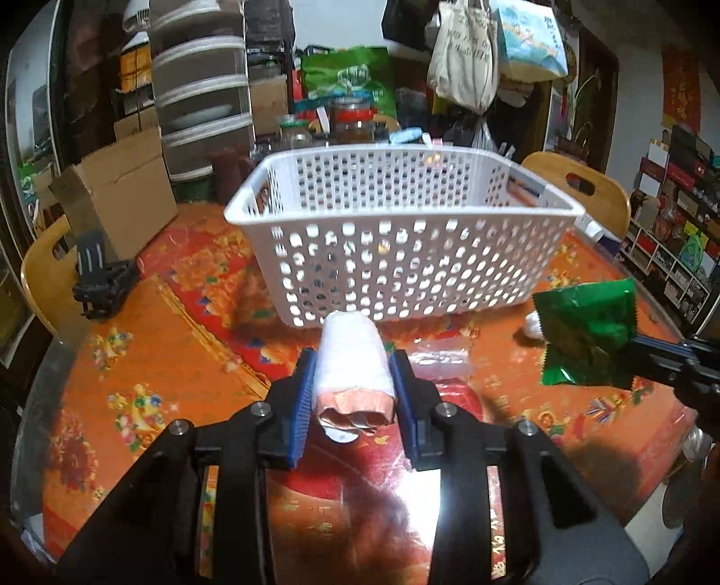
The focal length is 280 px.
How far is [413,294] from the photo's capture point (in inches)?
8.71

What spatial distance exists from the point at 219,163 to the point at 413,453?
55.3cm

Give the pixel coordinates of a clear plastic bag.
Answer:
(443,356)

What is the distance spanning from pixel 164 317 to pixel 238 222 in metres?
0.20

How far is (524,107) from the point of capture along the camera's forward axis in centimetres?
76.1

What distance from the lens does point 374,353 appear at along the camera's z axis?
0.12 metres

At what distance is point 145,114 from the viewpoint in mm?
673

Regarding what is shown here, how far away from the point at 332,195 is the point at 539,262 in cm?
26.5

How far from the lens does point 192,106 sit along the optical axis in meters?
0.44

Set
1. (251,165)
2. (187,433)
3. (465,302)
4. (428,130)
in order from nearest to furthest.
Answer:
(187,433) → (465,302) → (251,165) → (428,130)

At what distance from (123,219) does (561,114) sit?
267.9 centimetres

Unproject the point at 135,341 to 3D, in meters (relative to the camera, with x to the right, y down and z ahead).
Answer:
(-0.247, 0.063, 0.240)

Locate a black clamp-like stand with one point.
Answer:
(101, 279)

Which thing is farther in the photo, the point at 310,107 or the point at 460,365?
the point at 310,107

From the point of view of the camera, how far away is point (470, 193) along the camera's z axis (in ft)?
1.20

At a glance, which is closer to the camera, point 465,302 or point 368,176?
point 465,302

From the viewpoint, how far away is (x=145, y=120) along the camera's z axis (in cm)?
68.2

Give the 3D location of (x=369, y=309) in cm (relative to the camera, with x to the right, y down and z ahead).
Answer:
(1.4, 1.9, 23.0)

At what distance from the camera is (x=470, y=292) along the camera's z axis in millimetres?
230

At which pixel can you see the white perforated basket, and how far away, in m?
(405,252), 0.189 m
